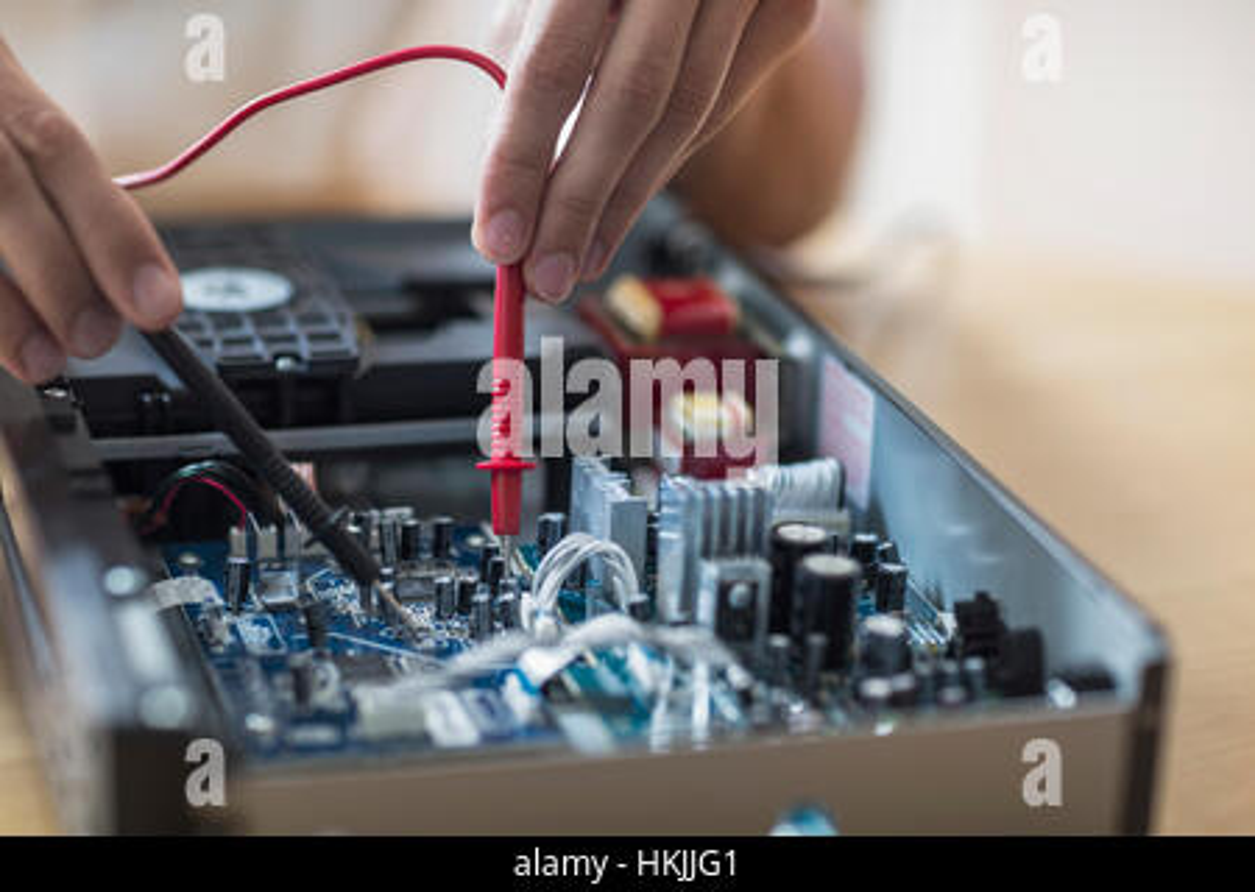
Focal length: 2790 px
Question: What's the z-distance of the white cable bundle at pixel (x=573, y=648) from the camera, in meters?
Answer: Roughly 0.741 meters

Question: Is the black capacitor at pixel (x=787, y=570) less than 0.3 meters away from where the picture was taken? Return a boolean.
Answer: False

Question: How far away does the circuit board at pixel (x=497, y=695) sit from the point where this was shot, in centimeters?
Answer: Roughly 72.8 centimeters

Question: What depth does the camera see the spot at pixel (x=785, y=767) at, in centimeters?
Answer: Roughly 68.8 centimeters

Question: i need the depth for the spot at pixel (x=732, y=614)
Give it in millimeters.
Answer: Roughly 757 millimeters

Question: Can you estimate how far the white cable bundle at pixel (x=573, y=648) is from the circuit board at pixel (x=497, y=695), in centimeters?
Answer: Roughly 2.6 centimeters

